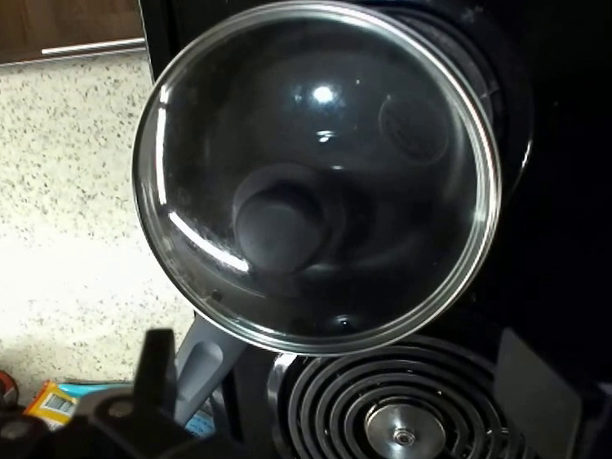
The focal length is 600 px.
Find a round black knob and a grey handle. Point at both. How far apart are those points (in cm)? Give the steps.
Round black knob: pixel (281, 222), depth ≈ 27.7 cm
Grey handle: pixel (209, 353), depth ≈ 40.6 cm
Difference across the image ≈ 8.2 cm
Depth difference = 40.6 - 27.7 = 12.9 cm
Total distance = sqrt(difference across the image^2 + depth difference^2) = sqrt(8.2^2 + 12.9^2) = 15.3 cm
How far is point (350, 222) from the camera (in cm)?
30.3
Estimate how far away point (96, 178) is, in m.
0.521
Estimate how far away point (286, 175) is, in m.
0.282
